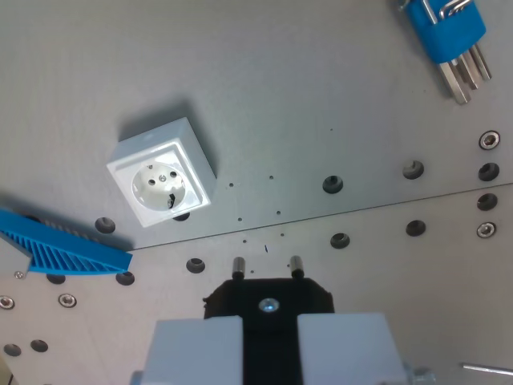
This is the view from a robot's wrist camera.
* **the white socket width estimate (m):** 0.07
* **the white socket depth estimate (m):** 0.38
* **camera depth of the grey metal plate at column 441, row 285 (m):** 0.49
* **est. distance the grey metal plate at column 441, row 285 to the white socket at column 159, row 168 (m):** 0.31
